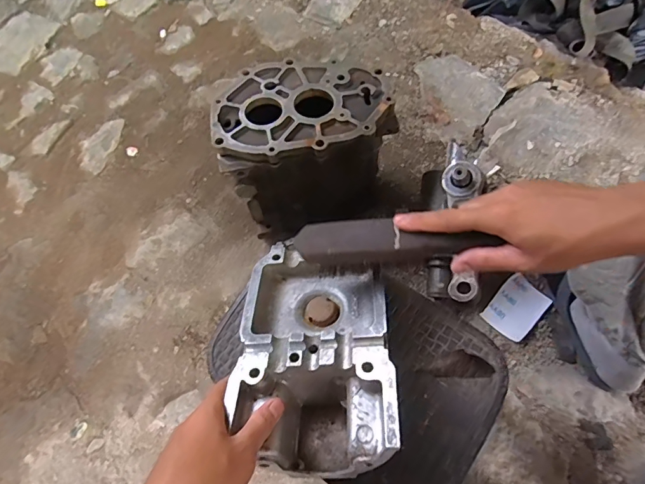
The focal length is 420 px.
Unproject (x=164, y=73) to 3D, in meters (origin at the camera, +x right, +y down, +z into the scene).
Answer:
(-0.378, -0.403, 1.005)

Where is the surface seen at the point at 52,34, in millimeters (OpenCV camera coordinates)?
(-689, -529, 1069)

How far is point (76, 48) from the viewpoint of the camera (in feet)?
3.445

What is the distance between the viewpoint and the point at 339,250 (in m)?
0.377

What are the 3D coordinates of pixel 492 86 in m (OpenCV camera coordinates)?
(0.346, -0.315, 0.851)

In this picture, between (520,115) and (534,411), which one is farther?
(520,115)

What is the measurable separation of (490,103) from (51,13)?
112.5 centimetres

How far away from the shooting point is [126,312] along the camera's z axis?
2.556ft

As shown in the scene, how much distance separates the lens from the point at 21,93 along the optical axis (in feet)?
3.315

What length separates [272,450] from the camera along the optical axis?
1.106ft

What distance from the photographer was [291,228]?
776mm

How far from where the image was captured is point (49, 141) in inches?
37.37

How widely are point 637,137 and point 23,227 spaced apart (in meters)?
1.213

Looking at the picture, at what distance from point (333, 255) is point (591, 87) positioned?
30.18 inches

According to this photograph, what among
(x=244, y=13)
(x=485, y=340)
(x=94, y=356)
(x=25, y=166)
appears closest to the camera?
(x=485, y=340)

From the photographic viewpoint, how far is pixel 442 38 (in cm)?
98.1

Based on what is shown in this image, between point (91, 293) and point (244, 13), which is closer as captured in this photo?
point (91, 293)

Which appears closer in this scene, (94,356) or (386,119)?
(386,119)

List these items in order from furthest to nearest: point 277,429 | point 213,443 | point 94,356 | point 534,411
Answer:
1. point 94,356
2. point 534,411
3. point 277,429
4. point 213,443

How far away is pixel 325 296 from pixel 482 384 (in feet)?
0.560

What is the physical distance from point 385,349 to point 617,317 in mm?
369

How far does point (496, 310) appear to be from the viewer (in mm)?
698

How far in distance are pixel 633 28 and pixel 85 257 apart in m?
1.263
